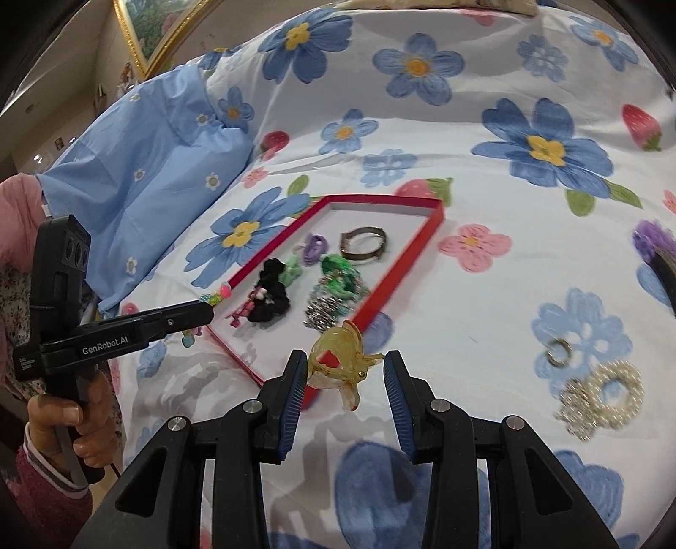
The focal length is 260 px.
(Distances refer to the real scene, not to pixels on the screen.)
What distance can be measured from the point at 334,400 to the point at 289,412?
12.6 cm

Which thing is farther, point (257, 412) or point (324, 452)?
point (324, 452)

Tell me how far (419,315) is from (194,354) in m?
0.23

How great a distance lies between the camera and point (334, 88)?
1.512ft

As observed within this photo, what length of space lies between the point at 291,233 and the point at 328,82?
0.39m

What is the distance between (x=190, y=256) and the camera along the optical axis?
49.1 cm

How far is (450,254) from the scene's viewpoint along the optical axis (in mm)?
265

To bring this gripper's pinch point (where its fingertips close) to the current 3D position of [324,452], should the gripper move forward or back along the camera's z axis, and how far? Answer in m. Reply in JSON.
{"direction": "forward", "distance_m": 0.022}

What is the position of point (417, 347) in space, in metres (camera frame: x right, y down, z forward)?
(0.060, 0.047, 0.204)

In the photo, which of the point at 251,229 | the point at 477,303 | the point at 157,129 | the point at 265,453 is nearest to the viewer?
the point at 265,453

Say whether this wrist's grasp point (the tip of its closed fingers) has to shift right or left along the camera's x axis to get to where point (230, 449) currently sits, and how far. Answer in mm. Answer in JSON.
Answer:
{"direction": "left", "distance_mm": 31}

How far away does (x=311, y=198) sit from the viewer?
0.46 meters

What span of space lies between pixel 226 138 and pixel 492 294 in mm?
790

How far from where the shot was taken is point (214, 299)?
7.96 inches

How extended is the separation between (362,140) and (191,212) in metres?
0.47

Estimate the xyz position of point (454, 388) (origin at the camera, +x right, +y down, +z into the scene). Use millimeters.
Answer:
(81, 72, 168)

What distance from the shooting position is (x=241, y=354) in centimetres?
26.7

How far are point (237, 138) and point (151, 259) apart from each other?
0.43 m

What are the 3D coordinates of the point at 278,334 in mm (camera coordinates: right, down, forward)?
(-70, 48, 271)

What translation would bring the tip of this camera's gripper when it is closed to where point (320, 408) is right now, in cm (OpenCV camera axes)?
(-2.0, 5.8, 6.4)

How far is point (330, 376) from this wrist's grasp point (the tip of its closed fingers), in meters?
0.01

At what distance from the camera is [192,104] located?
602 mm

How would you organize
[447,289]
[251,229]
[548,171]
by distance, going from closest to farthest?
[447,289]
[548,171]
[251,229]

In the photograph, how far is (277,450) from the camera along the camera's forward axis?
0.06 meters

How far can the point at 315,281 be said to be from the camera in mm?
315

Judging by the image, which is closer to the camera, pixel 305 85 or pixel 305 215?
pixel 305 215

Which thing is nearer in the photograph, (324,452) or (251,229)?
(324,452)
